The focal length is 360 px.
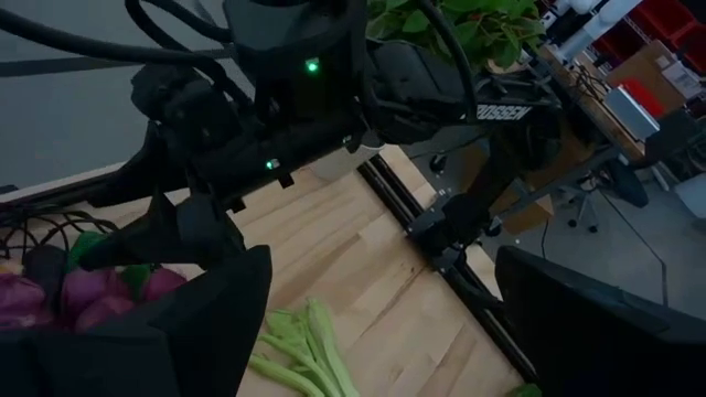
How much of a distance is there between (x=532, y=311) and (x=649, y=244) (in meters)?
4.914

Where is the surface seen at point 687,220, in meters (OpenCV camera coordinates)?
(4.651, 0.249, 4.945)

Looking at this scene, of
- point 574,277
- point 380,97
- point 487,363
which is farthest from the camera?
point 487,363

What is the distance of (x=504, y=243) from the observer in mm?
2480

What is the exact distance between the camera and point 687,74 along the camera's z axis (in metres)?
2.167

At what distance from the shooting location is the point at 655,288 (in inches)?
137.26

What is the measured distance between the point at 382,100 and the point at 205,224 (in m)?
0.137

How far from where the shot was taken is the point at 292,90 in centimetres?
20.8

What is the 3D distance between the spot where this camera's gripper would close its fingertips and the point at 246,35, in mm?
144

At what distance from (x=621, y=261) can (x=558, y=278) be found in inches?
163.44

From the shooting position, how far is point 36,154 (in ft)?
3.821

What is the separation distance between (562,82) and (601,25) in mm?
366

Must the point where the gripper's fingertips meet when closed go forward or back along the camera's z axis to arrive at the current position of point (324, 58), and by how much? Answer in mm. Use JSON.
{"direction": "forward", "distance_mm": 82}

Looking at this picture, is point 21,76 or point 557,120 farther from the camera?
point 21,76

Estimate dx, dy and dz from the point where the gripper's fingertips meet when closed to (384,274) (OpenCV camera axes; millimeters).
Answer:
(46, 120, 581)

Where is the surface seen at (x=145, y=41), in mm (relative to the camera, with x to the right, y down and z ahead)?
(-1011, -774, 1699)

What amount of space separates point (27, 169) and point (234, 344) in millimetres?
1468

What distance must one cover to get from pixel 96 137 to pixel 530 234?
2718 mm

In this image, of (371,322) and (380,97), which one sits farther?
(371,322)

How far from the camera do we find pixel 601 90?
2037 mm

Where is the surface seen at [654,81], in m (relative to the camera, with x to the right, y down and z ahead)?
(1.915, -0.776, 2.260)

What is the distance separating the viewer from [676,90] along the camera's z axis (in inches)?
87.25

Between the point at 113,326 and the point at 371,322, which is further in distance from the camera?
the point at 371,322

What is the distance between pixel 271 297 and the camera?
0.540 meters

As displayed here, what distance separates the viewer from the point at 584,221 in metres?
3.392

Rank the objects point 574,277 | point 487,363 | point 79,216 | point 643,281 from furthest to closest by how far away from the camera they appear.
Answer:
point 643,281
point 487,363
point 79,216
point 574,277

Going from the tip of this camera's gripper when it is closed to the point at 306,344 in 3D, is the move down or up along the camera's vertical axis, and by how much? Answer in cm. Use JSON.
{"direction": "down", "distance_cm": 18.6}
